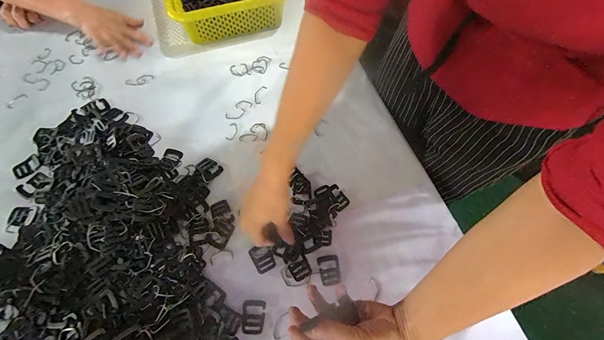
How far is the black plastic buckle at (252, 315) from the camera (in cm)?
38.4
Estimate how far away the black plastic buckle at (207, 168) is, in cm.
48.1
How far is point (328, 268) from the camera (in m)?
0.412
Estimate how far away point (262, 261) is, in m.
0.417
